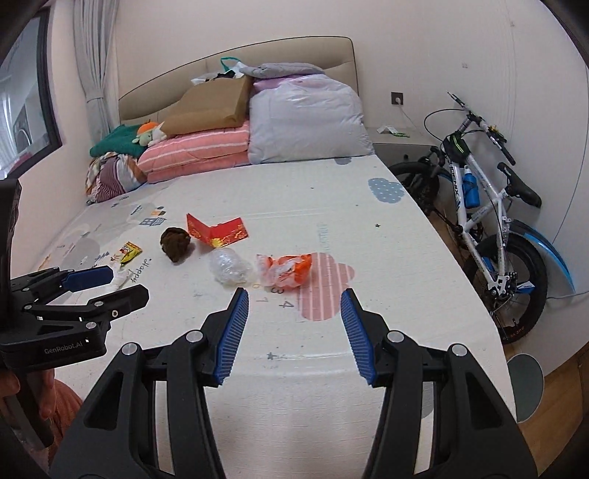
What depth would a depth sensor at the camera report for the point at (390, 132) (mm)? 1227
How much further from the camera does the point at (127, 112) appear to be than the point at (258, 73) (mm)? 388
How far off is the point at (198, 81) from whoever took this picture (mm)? 1013
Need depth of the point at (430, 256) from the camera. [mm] 398
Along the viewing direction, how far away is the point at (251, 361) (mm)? 292
